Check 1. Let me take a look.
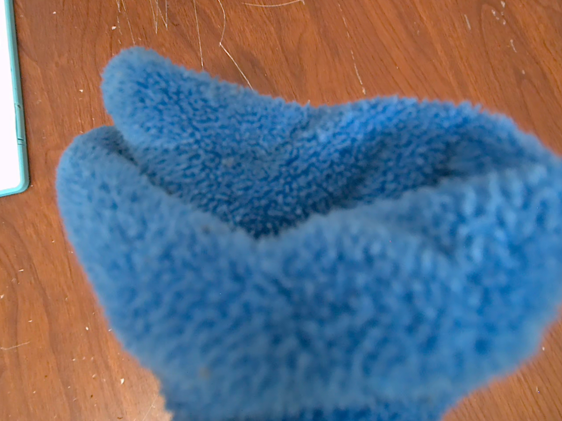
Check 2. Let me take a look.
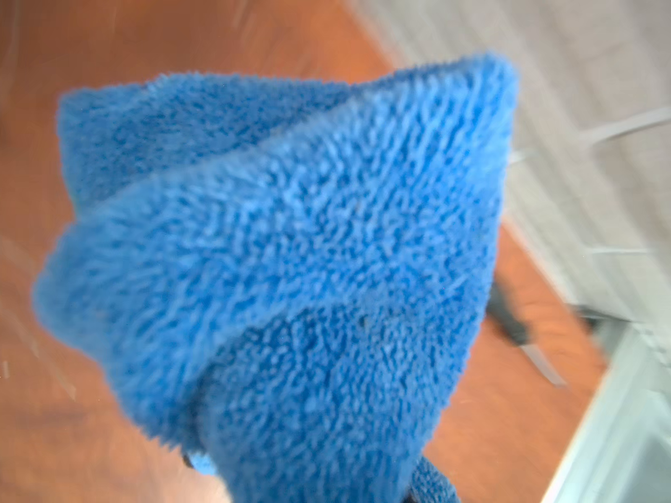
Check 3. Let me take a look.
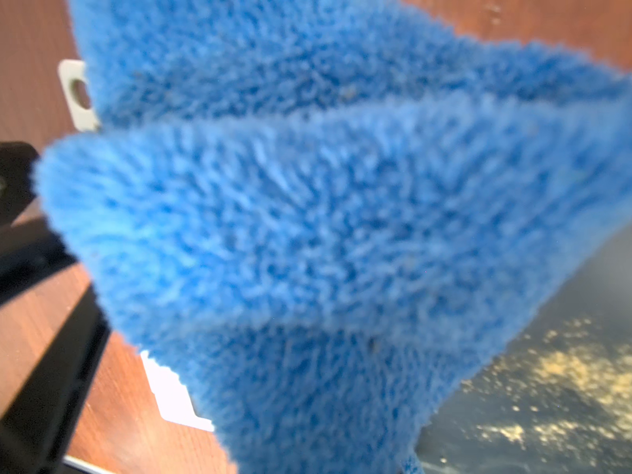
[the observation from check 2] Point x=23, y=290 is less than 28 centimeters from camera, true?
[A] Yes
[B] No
[A]
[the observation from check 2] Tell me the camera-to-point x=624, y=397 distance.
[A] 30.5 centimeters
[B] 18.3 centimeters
[A]
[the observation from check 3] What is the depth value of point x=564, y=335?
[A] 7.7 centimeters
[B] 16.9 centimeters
[A]
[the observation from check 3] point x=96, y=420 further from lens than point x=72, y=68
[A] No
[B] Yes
[B]
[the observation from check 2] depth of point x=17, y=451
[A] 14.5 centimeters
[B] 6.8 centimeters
[A]
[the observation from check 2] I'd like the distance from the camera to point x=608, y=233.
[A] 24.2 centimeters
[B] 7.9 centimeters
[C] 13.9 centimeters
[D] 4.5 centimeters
[A]
